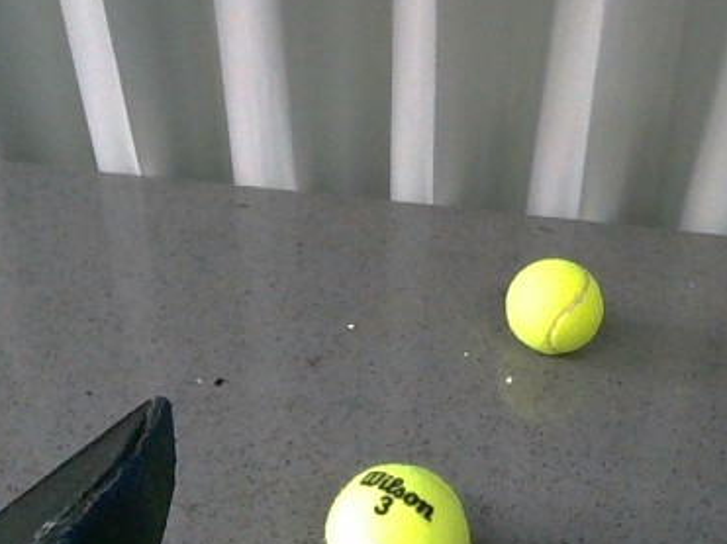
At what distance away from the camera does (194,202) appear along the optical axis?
0.74 metres

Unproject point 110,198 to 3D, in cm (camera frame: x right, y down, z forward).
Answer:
(-23.5, -6.9, 74.5)

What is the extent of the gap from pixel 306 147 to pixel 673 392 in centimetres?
40.1

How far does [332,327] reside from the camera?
1.876 feet

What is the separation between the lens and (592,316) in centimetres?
52.3

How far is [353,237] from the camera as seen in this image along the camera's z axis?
0.69m

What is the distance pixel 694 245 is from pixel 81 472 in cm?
69.1

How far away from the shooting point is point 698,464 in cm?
45.5

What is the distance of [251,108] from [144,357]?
0.926 feet

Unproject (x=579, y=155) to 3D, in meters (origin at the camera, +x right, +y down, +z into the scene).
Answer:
(0.191, -0.103, 0.683)

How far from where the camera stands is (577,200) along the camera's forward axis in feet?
2.32

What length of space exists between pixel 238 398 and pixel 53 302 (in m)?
0.19

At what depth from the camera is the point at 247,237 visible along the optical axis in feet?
2.25

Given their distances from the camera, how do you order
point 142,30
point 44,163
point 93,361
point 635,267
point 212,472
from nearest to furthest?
point 212,472, point 93,361, point 635,267, point 142,30, point 44,163

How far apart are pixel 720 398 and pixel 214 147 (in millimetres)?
513

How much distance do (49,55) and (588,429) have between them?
60.0 centimetres

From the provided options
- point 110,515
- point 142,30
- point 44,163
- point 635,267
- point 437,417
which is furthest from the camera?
point 44,163

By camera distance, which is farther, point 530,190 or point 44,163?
point 44,163

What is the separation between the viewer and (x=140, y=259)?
655 mm

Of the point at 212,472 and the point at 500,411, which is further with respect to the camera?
the point at 500,411

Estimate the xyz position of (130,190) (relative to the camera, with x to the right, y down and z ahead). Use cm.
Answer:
(-22.1, -7.8, 76.2)

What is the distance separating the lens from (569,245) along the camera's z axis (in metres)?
0.69

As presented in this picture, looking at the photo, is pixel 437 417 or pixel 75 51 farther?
pixel 75 51
